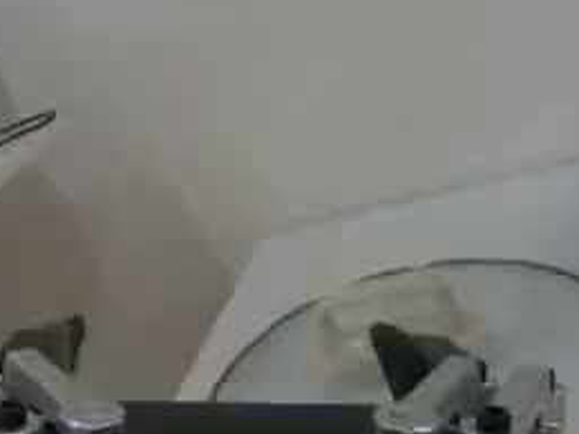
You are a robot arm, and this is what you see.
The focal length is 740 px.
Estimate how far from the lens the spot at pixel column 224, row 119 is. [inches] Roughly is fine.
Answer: 32
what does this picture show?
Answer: A blurry gripper view of a white surface with a dark-rimmed round item and a pale, blocky shape inside its rim.
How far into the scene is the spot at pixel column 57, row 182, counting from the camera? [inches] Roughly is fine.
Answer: 35
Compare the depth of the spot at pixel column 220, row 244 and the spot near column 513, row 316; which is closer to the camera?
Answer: spot near column 513, row 316
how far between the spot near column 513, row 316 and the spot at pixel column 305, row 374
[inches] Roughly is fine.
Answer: 6
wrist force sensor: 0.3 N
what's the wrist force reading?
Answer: The wrist force sensor reads 0.3 N.
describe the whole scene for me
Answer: A two-fingered gripper is at the bottom of a blurry view, near the corner of a white surface. On that surface is a round, pale item with a dark rim, and a whitish, blocky shape shows within the rim. The background is plain grey-beige, and part of another dark-edged object pokes in from the left.
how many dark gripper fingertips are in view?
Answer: Two dark fingertips are in view.
